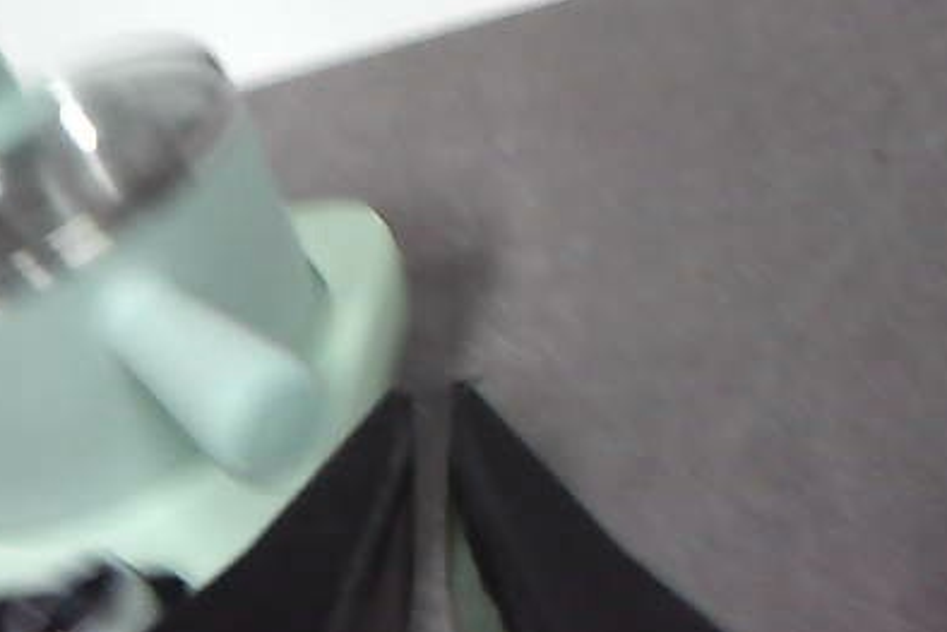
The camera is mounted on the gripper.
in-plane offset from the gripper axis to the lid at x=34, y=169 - 12.9 cm left, then 5.9 cm down
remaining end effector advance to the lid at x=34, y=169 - 22.9 cm
